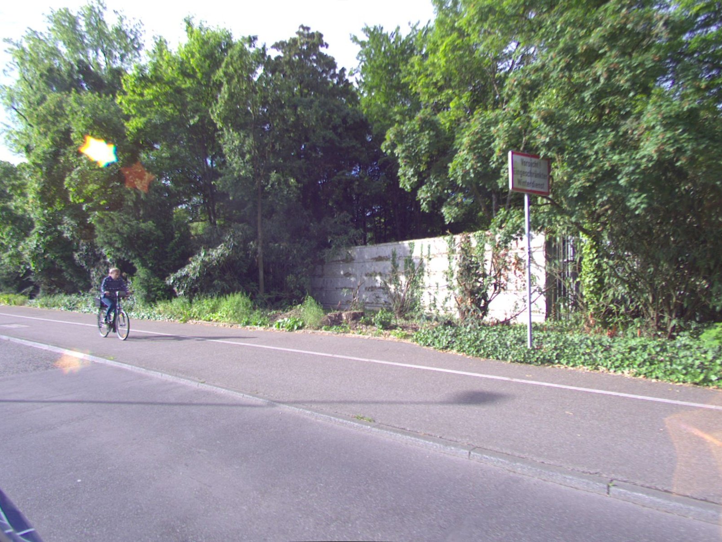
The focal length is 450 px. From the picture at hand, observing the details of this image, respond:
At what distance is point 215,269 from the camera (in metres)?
17.9

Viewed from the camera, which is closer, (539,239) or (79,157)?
(539,239)

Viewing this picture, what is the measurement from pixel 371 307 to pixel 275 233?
8.40 m

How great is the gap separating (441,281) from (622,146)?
836 centimetres

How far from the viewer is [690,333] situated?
593cm

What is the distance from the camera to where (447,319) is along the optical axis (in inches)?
325

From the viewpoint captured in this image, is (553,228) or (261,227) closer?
(553,228)

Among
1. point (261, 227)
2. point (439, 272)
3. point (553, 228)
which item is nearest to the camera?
point (553, 228)

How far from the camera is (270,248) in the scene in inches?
734

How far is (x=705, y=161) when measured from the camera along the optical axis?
7.84 meters

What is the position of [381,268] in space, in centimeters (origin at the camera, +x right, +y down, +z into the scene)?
(76, -11, 1639)

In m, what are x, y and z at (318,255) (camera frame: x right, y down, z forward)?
(-1.95, -0.68, 20.40)

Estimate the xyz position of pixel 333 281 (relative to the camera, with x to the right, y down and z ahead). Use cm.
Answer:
(-122, 45, 1963)

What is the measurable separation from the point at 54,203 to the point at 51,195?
103 centimetres

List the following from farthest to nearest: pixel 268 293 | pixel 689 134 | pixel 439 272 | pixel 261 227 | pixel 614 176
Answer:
pixel 261 227
pixel 268 293
pixel 439 272
pixel 614 176
pixel 689 134

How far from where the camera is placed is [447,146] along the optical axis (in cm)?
799

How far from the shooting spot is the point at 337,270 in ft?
63.4

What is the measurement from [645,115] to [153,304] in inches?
591

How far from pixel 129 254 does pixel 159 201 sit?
4.73 meters

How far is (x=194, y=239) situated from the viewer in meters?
17.1

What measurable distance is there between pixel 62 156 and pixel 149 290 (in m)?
8.98

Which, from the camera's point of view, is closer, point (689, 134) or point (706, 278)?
point (689, 134)

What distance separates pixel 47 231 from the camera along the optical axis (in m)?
21.1
